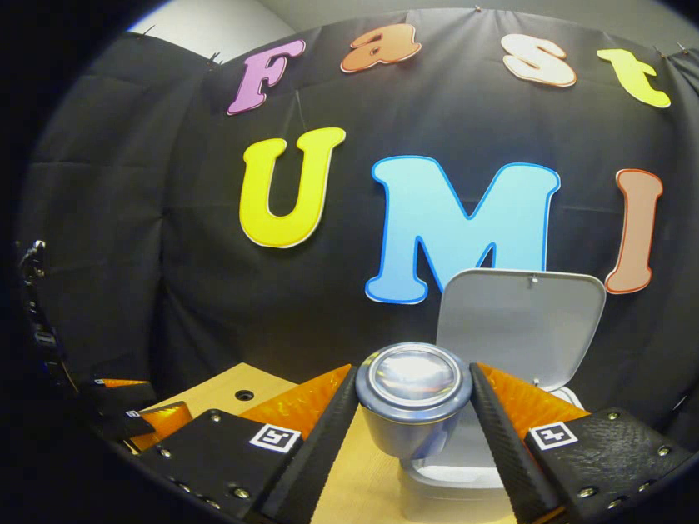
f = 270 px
Given point (339, 335) and point (371, 137), the farther one from the lens is point (339, 335).
Along the camera's viewing axis, point (460, 87) is thirty-nine centimetres out.
Of the two, point (441, 341) and point (506, 423), the farther is point (441, 341).
The estimated distance from point (339, 335) to point (460, 87) is sixty-four centimetres.
From the viewpoint of this photo, point (440, 100) is forty-one centimetres away.
Along the camera's viewing axis, point (622, 199) is twenty-eight centimetres out.
